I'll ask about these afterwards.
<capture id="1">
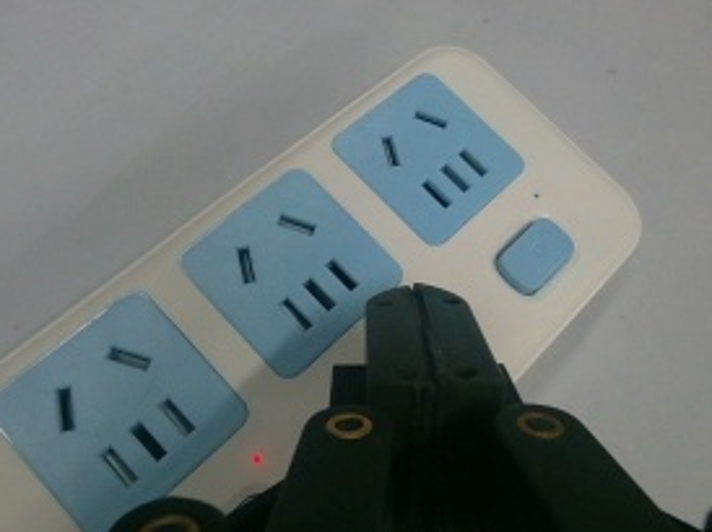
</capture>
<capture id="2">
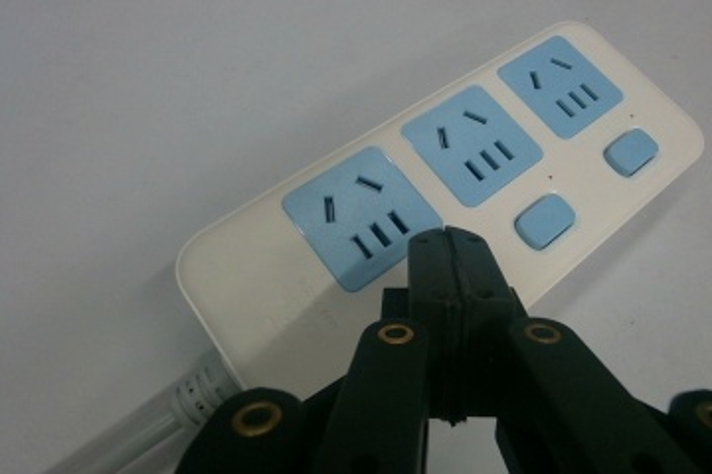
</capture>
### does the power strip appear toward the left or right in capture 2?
right

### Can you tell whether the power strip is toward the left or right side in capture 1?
left

